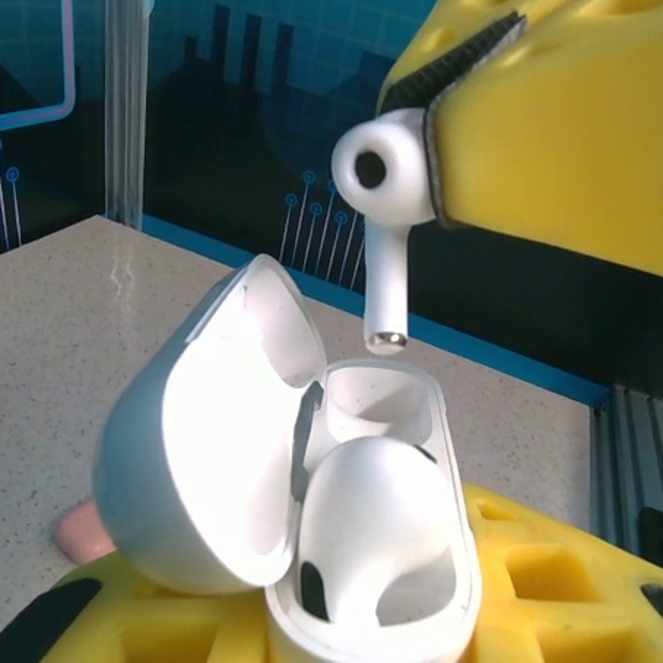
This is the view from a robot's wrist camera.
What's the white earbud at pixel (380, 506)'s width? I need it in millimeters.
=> 14
